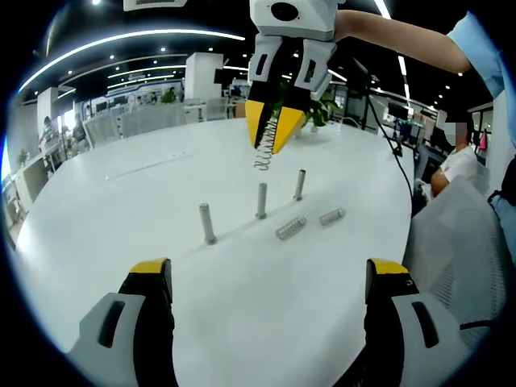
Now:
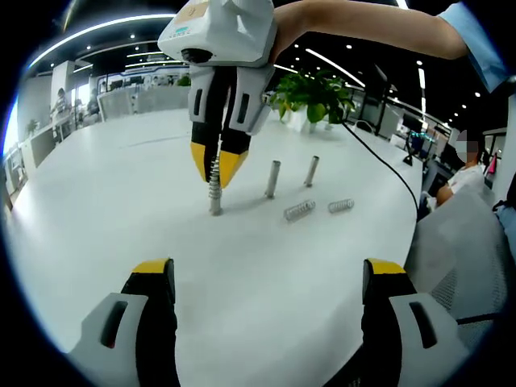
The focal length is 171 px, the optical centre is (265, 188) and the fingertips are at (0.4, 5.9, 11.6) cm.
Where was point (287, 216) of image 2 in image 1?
[279, 235]
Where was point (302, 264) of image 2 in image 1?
[298, 282]
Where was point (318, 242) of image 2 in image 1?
[312, 258]
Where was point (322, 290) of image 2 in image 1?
[320, 306]
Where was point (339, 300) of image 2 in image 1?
[338, 313]
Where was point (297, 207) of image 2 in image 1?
[288, 226]
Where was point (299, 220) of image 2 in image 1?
[292, 237]
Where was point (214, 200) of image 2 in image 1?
[207, 229]
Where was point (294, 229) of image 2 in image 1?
[287, 247]
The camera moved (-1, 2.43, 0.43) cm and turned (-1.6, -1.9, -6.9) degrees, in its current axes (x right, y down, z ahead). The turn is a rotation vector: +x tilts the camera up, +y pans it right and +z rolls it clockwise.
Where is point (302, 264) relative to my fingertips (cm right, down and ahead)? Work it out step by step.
Same point in image 1: (298, 282)
Lens distortion: too large to triangulate
Estimated depth ≈ 16.8 cm
Right of the camera ≈ 4.0 cm
Down from the camera ≈ 8.1 cm
From the fingertips = (right, down, depth) - fingertips = (4.0, 8.1, 16.8) - (0.4, 5.9, 11.6) = (3.6, 2.2, 5.2) cm
Would the fingertips close on that exact spot? no
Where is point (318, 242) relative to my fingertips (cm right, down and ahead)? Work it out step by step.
Same point in image 1: (312, 258)
Lens distortion: too large to triangulate
Estimated depth ≈ 19.7 cm
Right of the camera ≈ 6.6 cm
Down from the camera ≈ 6.7 cm
From the fingertips = (right, down, depth) - fingertips = (6.6, 6.7, 19.7) - (0.4, 5.9, 11.6) = (6.2, 0.8, 8.1) cm
Would the fingertips close on that exact spot? no
